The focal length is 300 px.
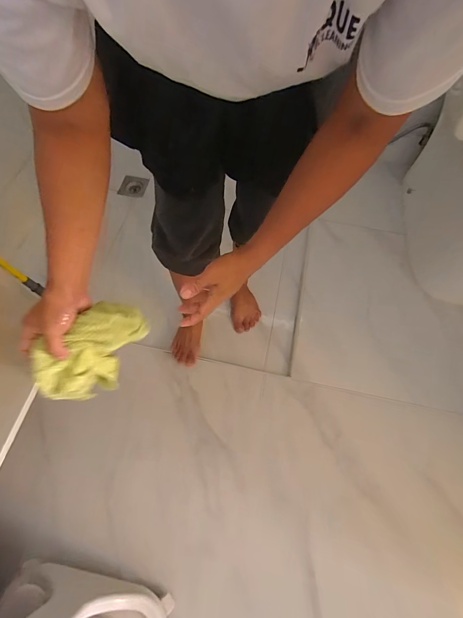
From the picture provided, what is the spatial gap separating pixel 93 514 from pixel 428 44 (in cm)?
94.2

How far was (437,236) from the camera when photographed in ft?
3.133

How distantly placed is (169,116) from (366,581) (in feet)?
3.098

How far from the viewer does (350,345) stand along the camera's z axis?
1.043 metres

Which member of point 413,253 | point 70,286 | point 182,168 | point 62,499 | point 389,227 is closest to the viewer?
point 70,286

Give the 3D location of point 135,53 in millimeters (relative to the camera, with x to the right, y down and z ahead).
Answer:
(-78, -207, 247)

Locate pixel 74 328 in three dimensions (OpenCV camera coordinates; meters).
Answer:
(-0.203, 0.025, 0.392)

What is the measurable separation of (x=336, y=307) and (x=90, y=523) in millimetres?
976

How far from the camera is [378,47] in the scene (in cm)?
24.2

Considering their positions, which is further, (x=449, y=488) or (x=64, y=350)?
(x=449, y=488)

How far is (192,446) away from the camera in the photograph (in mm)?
777

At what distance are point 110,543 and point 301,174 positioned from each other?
828 mm

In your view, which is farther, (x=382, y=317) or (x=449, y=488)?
(x=382, y=317)

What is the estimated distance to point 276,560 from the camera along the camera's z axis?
0.670 meters

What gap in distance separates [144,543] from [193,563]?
117 millimetres

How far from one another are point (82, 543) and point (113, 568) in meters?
0.089

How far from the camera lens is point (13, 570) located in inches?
25.40

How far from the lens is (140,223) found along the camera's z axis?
1.098 metres

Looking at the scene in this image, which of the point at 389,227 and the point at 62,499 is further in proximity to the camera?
the point at 389,227

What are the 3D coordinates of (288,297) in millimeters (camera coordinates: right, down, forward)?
(184, -36, 982)

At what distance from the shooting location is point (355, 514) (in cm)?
66.9

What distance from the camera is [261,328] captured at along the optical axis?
942 millimetres

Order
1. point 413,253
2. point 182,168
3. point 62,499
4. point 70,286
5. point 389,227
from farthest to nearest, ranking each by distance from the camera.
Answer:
point 389,227 > point 413,253 > point 62,499 > point 182,168 > point 70,286
